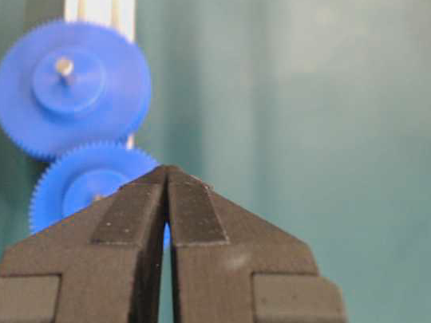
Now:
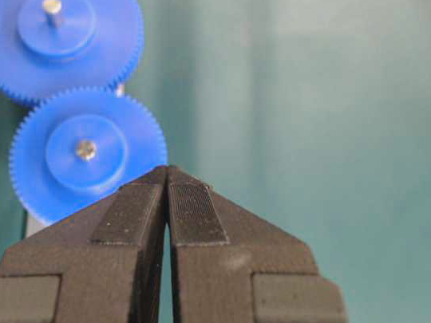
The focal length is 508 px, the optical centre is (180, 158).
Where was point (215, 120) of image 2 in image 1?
[223, 163]
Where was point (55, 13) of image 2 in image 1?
[67, 73]
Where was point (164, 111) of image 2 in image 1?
[174, 156]
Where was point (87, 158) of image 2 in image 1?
hidden
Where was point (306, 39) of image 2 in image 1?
[308, 79]
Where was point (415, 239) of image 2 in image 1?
[424, 272]
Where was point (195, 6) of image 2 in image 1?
[200, 54]
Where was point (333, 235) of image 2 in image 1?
[343, 271]
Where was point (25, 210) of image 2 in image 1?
hidden
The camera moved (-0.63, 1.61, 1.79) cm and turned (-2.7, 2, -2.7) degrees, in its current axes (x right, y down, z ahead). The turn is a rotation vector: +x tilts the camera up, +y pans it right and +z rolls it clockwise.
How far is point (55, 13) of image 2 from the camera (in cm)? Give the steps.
In image 1: (67, 73)
Lens distortion: small
Corrected for the turn = (67, 73) rotated by (2.7, -2, 2.7) degrees = (52, 42)
Disparity in y = 42 - 13 = 29 px
Pixels from centre = 42 - 158 = -116 px
Depth = (focal length × move down - pixels from centre × move ahead) / disparity = (508 × 1.61 - (-116) × 1.79) / 29 = (817.88 - (-207.64)) / 29 = 1025.52 / 29 = 35.4 cm
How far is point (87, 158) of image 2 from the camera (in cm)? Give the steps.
In image 1: hidden, so can't triangulate
Depth by eye ≈ 30.9 cm
